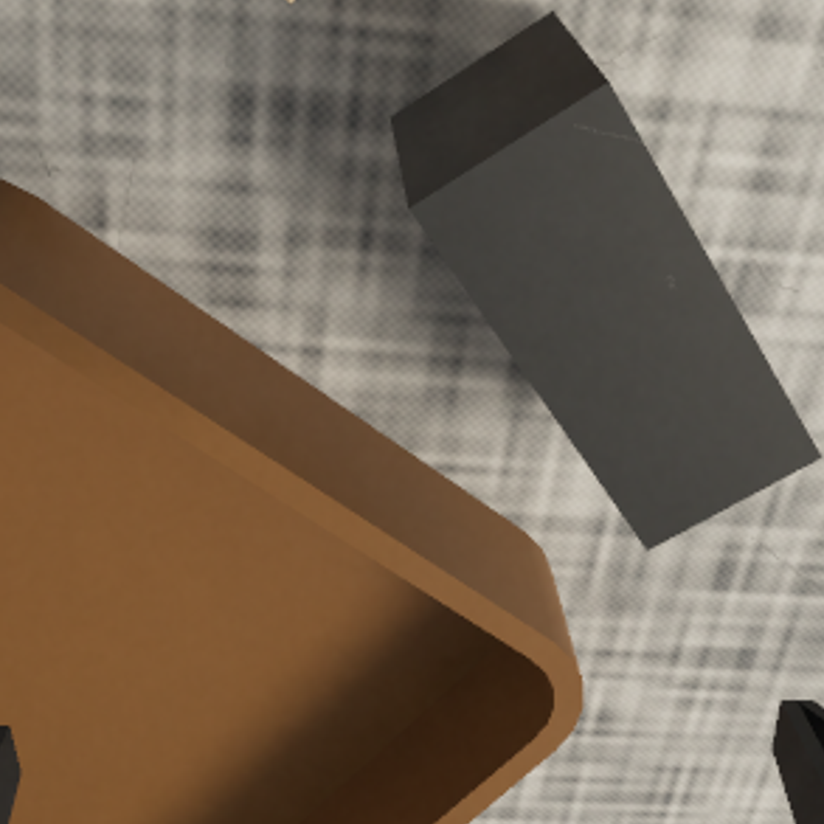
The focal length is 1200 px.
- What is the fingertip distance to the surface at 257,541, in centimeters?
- 8.8 cm.
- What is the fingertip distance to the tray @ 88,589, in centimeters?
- 10.2 cm.
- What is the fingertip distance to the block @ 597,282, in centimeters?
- 6.0 cm.
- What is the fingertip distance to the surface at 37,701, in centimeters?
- 12.0 cm.
